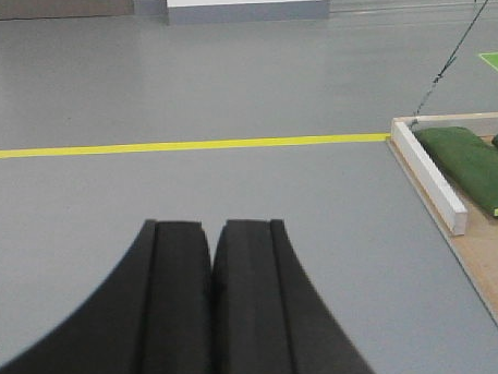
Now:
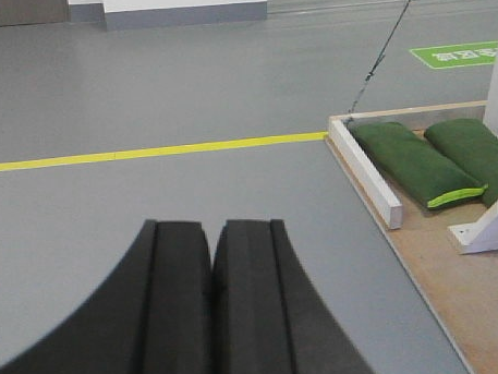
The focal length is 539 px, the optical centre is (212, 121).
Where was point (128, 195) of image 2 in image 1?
[187, 185]
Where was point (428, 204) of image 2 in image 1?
[495, 212]
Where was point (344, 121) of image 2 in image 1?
[408, 123]
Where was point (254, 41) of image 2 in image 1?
[315, 40]
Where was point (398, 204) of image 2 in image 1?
[463, 210]
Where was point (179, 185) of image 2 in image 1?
[237, 179]
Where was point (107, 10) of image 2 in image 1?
[170, 4]
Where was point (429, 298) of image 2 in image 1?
[493, 307]
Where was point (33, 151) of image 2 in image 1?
[97, 137]
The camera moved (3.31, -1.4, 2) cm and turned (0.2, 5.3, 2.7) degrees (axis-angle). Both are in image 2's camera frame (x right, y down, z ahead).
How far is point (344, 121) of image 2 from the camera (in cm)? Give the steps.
Same point in image 1: (408, 123)
Lens distortion: small
Corrected for the turn = (408, 123) rotated by (-0.2, -5.3, -2.7) degrees = (353, 117)
Disparity in x = 353 - 344 = 9 px, too small to triangulate
Depth ≈ 183.6 cm
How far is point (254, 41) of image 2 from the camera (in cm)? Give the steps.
Same point in image 1: (315, 40)
Lens distortion: small
Corrected for the turn = (315, 40) rotated by (-0.2, -5.3, -2.7) degrees = (260, 39)
Disparity in x = 260 - 254 = 6 px, too small to triangulate
Depth ≈ 280.3 cm
